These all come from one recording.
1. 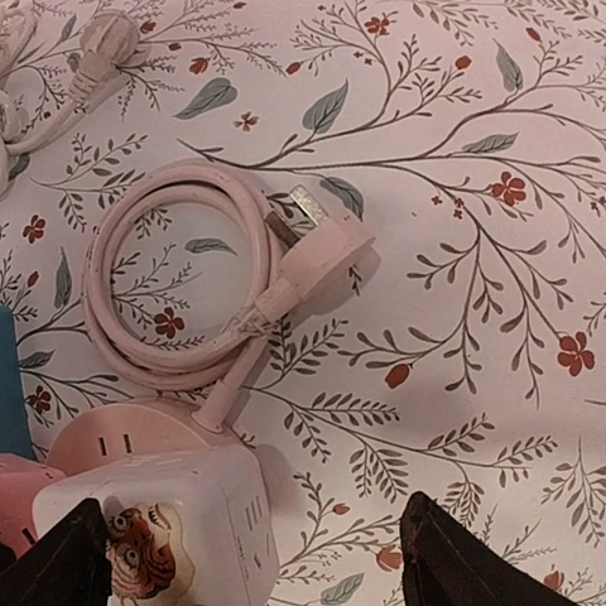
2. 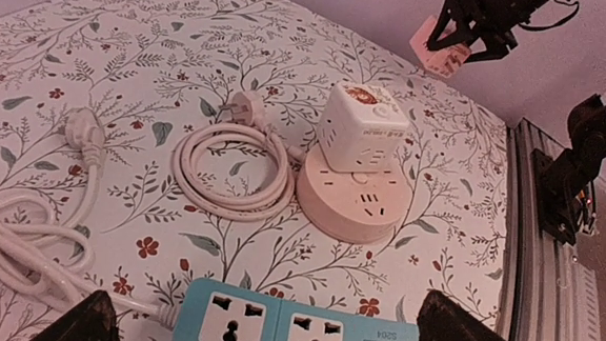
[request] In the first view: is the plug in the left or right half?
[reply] Left
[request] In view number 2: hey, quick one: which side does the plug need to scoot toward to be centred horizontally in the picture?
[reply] Right
